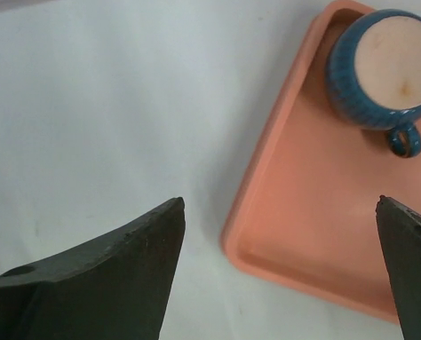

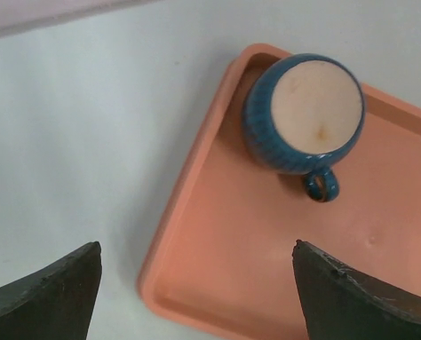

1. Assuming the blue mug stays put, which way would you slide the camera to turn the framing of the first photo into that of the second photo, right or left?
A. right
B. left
A
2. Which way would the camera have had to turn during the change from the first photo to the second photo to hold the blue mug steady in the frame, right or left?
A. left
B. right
A
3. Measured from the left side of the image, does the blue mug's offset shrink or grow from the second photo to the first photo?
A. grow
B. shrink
A
